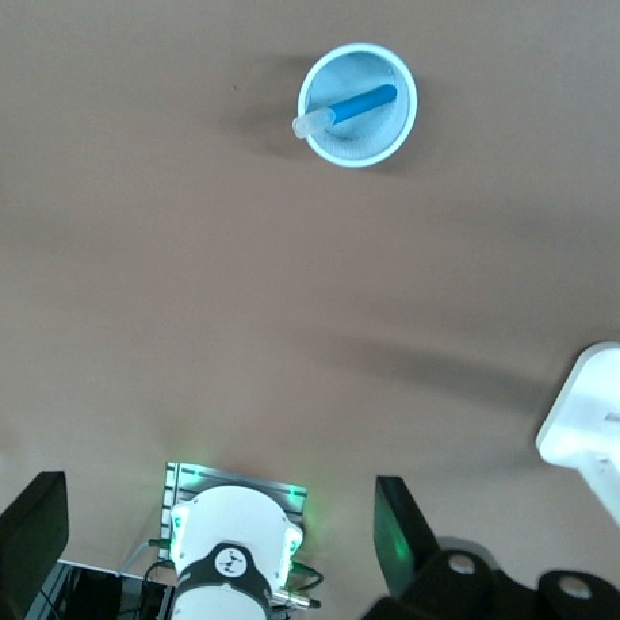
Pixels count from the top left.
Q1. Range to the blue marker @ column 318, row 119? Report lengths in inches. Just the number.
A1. 15.9

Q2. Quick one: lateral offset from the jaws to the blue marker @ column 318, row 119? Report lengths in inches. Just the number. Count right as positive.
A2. 2.3

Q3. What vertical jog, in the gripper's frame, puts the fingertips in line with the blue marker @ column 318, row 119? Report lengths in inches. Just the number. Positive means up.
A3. 6.6

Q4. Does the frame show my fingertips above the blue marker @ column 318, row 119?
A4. no

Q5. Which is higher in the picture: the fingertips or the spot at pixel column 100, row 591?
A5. the fingertips

